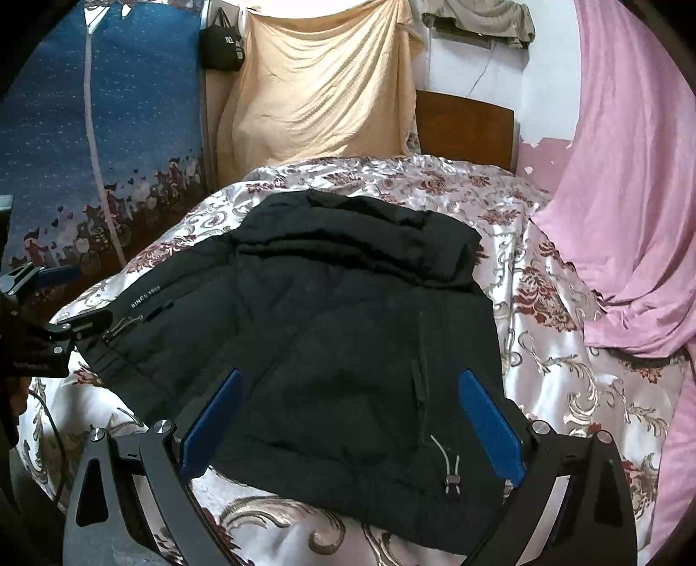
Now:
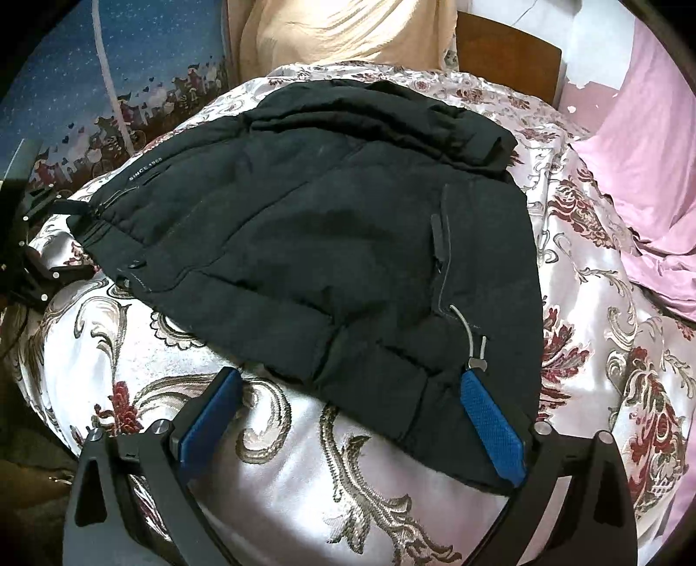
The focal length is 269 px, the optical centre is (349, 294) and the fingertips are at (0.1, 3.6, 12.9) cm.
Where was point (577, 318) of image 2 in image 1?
[541, 410]
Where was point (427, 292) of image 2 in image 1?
[413, 430]
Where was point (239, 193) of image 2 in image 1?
[247, 346]
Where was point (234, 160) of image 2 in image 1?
[233, 303]
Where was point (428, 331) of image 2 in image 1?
[417, 461]
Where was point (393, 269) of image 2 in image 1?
[387, 418]
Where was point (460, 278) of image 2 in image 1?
[437, 409]
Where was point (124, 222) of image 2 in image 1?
[141, 364]
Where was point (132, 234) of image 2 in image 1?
[153, 381]
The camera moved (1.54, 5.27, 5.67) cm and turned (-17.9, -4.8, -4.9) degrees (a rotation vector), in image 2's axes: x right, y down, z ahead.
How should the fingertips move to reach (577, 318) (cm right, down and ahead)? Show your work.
In image 1: (541, 410)
Lens distortion: too large to triangulate
Depth ≈ 17.4 cm
Right of the camera ≈ 20.4 cm
Down from the camera ≈ 2.2 cm
Offset = (right, down, depth) - fingertips = (20.4, 2.2, 17.4) - (0.1, 3.6, 12.9) = (20.3, -1.4, 4.5) cm
Would closing now pinch that exact spot? no
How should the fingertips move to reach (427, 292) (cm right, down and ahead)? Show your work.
In image 1: (413, 430)
Lens distortion: too large to triangulate
Depth ≈ 16.3 cm
Right of the camera ≈ 4.9 cm
Down from the camera ≈ -0.1 cm
Offset = (right, down, depth) - fingertips = (4.9, -0.1, 16.3) - (0.1, 3.6, 12.9) = (4.8, -3.7, 3.4) cm
Would closing now pinch that exact spot? no
